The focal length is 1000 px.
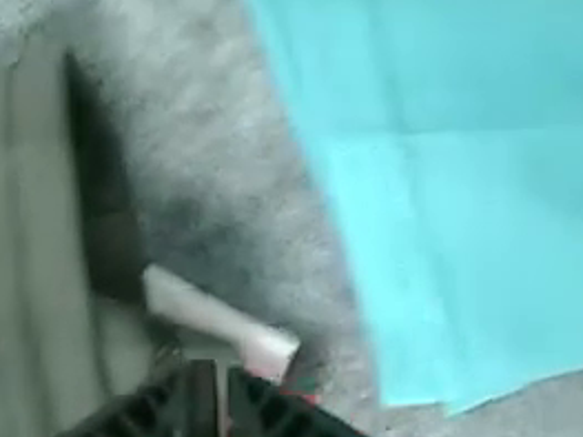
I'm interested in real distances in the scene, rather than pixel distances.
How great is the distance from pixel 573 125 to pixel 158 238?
3.69 inches

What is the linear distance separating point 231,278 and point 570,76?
0.09 meters

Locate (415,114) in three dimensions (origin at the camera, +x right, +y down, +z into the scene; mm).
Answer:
(27, -22, 215)

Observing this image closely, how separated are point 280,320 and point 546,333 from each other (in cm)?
5.9

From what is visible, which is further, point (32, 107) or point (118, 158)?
point (118, 158)

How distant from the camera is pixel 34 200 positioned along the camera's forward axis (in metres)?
0.19

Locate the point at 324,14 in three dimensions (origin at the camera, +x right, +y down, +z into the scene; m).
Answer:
(0.007, -0.043, 0.212)

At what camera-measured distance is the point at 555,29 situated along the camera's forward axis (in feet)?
0.68

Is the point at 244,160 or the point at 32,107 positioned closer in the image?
the point at 32,107

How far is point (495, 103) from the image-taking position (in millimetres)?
212

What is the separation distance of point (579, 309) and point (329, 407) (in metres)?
0.06

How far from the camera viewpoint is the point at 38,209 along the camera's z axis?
0.621 ft

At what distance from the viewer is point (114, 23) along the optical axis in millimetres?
217

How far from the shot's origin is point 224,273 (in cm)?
22.6

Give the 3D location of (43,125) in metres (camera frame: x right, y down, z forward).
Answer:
(-0.048, -0.018, 0.191)

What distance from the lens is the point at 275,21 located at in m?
0.21

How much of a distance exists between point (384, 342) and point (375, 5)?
74mm

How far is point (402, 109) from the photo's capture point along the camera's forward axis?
21.5 centimetres

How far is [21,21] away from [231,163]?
5.5 cm

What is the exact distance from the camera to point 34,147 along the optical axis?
190 mm
